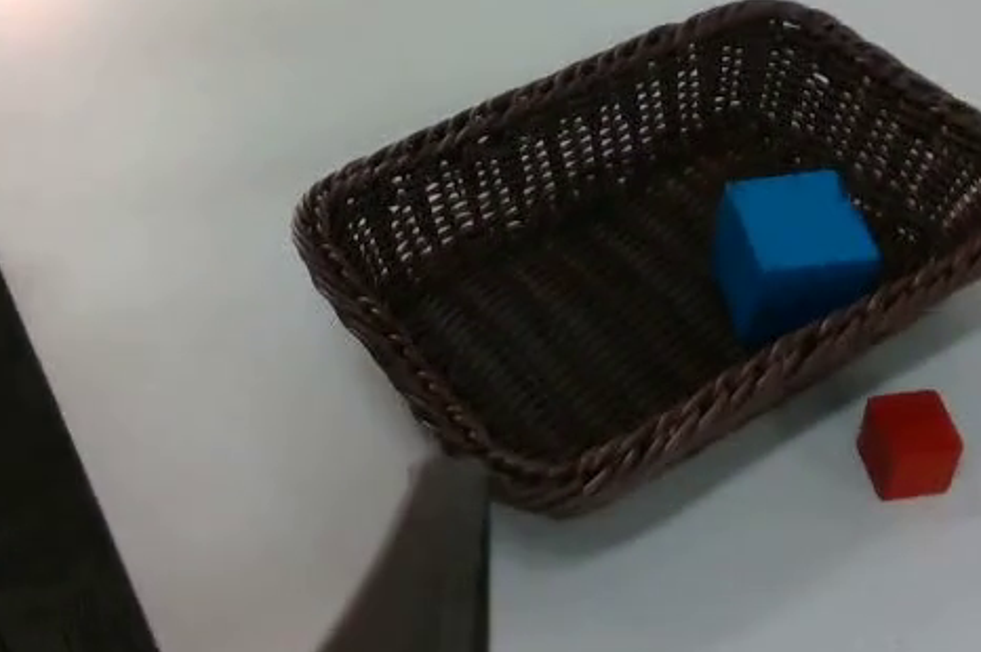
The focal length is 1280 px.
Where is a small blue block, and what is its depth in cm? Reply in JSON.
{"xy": [794, 249], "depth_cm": 51.8}
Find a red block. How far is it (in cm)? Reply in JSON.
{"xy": [912, 444], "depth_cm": 48.9}
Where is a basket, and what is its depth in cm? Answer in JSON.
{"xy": [514, 255], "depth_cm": 59.5}
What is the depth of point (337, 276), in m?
0.507
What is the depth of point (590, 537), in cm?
49.4
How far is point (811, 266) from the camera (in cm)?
51.3
